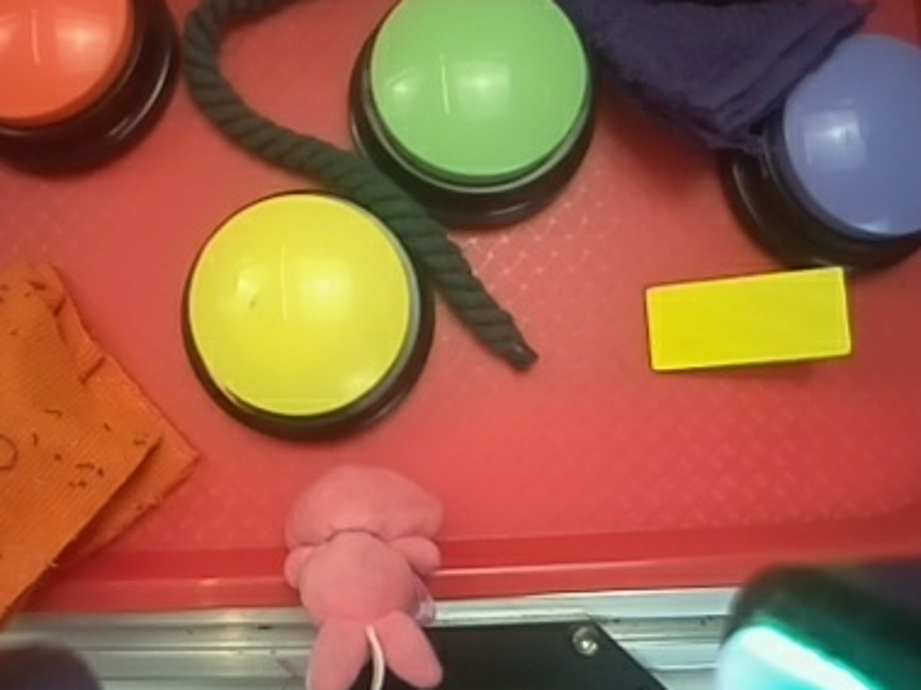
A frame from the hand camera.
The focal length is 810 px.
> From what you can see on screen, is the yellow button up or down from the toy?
up
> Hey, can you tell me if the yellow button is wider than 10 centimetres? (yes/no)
no
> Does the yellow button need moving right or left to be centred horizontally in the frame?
right
